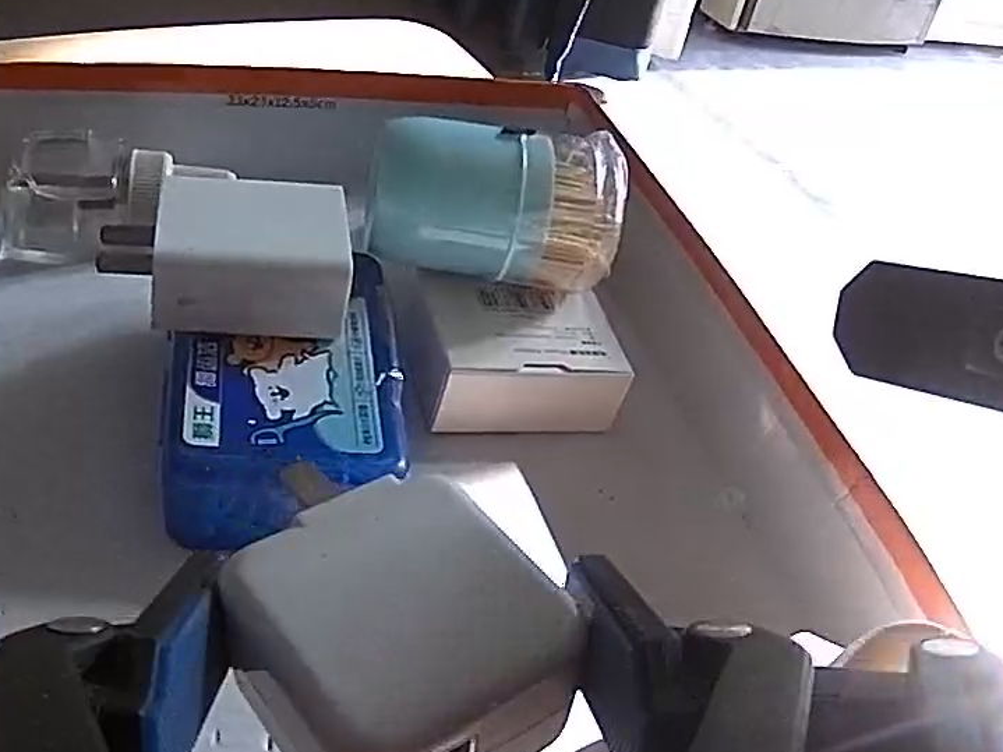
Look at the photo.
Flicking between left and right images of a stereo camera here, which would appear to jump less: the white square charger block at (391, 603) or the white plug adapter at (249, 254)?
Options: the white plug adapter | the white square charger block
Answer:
the white plug adapter
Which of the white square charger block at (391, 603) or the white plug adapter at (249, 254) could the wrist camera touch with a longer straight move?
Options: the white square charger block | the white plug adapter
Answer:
the white plug adapter
